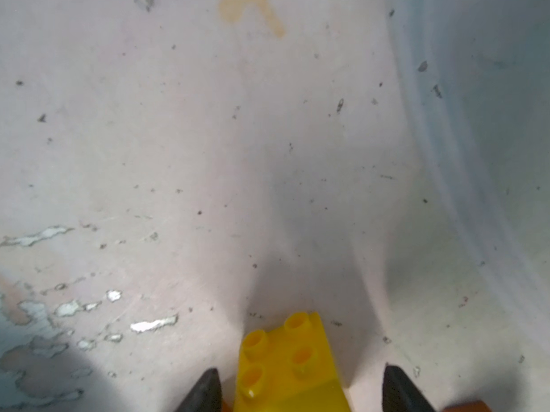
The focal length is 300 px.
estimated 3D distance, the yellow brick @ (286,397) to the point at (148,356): 5.9 cm
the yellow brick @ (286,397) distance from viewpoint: 8.2 cm
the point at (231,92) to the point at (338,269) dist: 6.7 cm
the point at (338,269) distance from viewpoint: 10.9 cm
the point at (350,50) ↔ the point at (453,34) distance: 3.4 cm
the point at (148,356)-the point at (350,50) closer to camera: the point at (350,50)
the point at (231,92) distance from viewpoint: 9.4 cm
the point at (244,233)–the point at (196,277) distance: 2.2 cm
